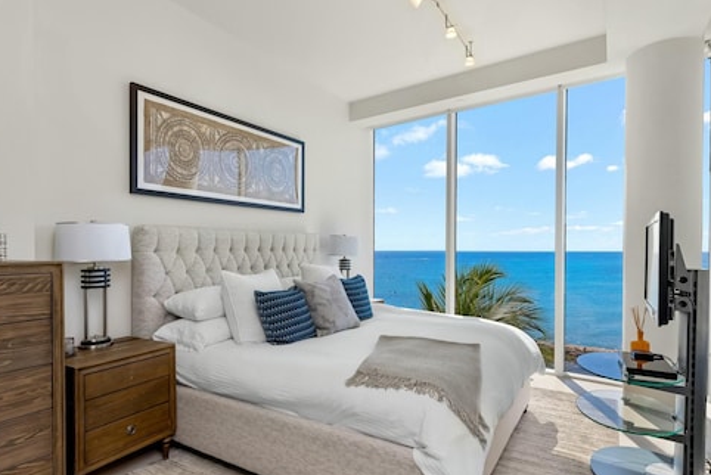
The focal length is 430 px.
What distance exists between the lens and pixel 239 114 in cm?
354

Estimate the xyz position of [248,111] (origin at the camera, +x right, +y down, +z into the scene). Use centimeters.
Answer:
(-91, -106, 363)

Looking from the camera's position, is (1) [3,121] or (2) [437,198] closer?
(1) [3,121]

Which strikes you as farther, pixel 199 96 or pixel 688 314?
pixel 199 96

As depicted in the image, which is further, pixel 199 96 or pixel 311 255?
pixel 311 255

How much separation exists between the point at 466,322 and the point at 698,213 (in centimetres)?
175

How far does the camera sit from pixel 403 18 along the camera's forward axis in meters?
3.29

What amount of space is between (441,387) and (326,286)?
4.46 feet

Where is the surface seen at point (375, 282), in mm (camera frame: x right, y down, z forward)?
(239, 576, 5431)

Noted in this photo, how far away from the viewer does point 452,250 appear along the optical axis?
187 inches

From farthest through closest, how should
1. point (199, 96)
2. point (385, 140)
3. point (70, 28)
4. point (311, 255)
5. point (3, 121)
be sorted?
point (385, 140) > point (311, 255) > point (199, 96) > point (70, 28) > point (3, 121)

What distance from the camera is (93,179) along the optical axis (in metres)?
2.51

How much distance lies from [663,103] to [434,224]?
2328mm

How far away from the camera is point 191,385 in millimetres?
2383

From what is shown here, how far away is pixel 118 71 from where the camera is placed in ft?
8.71

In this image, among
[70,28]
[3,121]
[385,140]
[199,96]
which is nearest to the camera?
[3,121]

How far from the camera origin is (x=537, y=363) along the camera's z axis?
2.95 meters

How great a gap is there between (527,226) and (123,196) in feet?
12.3

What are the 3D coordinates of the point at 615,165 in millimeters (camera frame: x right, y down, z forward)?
(2370, -645, 4110)

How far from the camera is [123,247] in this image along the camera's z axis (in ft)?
7.43

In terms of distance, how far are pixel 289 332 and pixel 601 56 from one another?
330 cm

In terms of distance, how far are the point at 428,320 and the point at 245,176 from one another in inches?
74.0

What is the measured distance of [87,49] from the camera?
98.2 inches
